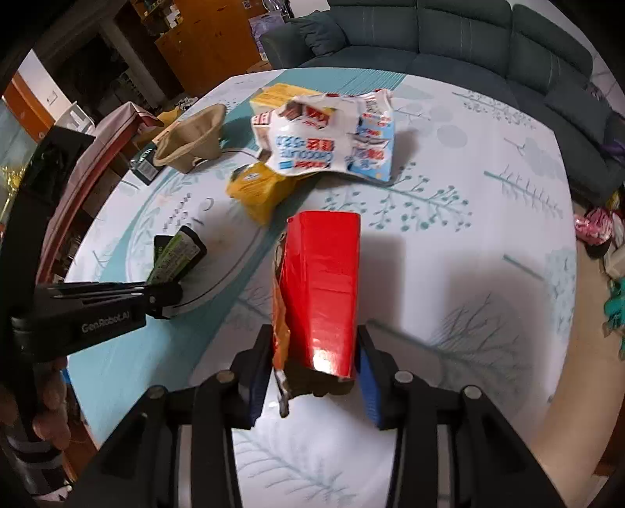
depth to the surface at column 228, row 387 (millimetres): 70
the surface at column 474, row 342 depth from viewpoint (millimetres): 117
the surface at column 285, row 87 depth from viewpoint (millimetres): 185
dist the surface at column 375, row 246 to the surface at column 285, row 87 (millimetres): 181
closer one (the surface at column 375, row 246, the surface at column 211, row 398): surface at column 211, row 398
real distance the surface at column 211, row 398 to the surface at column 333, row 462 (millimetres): 98
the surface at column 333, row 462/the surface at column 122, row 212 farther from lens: surface at column 122, row 212
